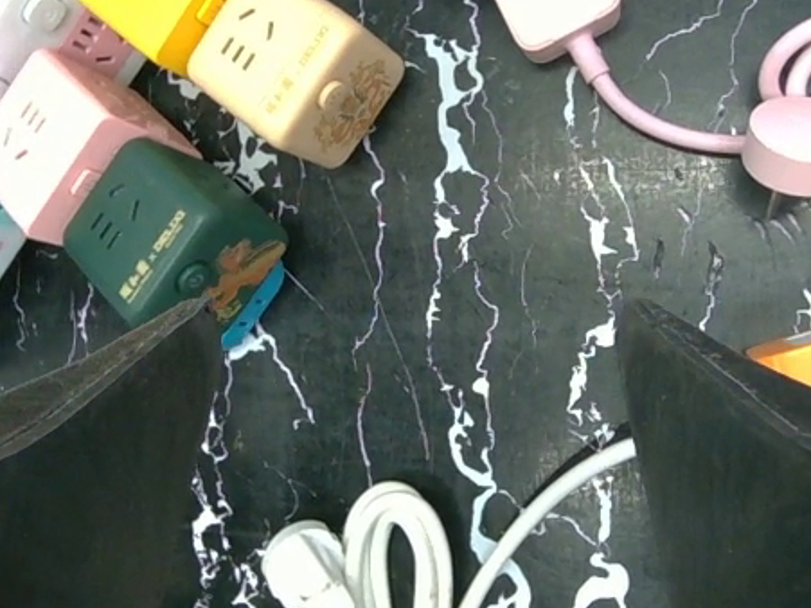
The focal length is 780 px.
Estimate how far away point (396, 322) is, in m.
0.34
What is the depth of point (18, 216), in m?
0.30
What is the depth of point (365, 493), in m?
0.33
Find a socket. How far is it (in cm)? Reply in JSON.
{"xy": [294, 67], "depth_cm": 29.1}
